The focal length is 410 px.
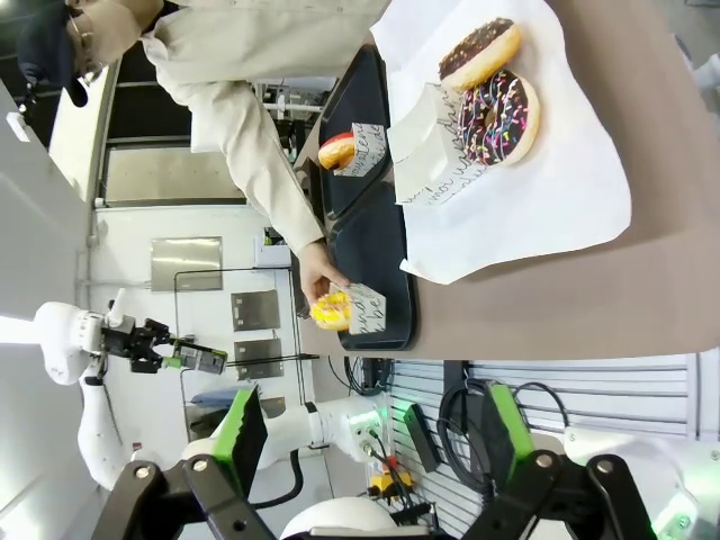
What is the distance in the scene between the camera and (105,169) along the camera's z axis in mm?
3179

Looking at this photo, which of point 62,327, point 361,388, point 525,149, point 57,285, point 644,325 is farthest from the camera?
point 57,285

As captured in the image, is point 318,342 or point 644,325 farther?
point 318,342

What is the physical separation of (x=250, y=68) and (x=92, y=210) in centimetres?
315.5

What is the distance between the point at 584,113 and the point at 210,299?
3307mm

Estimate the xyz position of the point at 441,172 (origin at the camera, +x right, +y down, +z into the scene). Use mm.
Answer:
(89, -112, 402)

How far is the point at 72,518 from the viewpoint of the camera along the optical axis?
1993 millimetres

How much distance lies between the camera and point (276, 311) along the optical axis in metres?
3.383

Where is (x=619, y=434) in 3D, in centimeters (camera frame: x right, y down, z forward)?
(28.9, 16.6, 36.1)

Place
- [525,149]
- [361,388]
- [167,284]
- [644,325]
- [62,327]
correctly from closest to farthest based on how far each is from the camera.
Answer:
[644,325], [525,149], [62,327], [361,388], [167,284]

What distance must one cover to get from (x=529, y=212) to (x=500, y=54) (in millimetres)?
135

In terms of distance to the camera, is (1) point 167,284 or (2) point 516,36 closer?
(2) point 516,36

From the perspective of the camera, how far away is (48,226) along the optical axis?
2.266 m

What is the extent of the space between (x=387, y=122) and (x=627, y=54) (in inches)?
15.78

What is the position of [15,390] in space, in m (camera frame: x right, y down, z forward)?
(-1.926, 0.615, 1.700)

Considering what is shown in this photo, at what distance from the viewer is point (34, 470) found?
170.5 centimetres

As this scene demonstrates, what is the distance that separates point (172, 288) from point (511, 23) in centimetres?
334.6

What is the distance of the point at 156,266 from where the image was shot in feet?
10.408

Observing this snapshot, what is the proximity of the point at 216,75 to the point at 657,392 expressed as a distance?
0.841 m

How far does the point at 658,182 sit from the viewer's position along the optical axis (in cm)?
22.0

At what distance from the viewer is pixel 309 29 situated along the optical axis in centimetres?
65.4

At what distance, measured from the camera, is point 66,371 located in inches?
26.15

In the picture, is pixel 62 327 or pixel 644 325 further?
pixel 62 327
